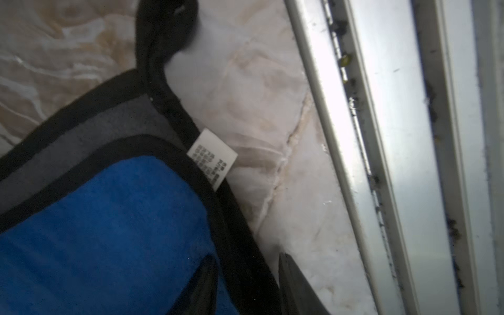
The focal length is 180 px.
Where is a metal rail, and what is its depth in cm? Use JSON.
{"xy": [382, 136], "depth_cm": 8.0}
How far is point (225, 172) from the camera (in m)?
0.090
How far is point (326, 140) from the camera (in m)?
0.084
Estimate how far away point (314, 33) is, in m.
0.073
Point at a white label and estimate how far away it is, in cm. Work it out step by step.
Location: (211, 156)
Edges: (193, 144), (227, 173)
Size in the image = sqrt((227 - 193)**2 + (173 - 144)**2) = 45 px
True size ~ 2.2 cm
Distance from the camera = focal length * true size / size in the image = 180 * 2.2 / 45 = 8.8 cm
